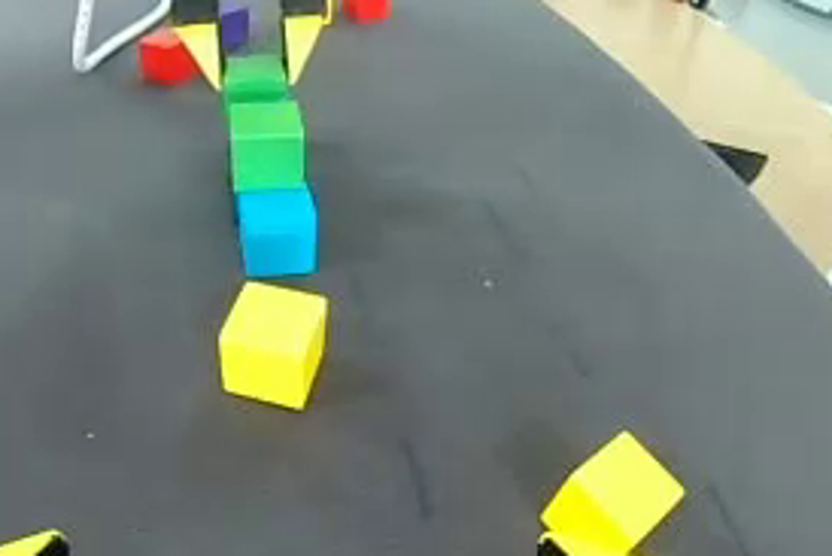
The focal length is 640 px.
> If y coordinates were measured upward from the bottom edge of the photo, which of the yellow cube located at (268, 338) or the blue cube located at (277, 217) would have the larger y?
the blue cube
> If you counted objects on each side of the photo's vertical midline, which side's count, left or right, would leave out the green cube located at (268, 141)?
right
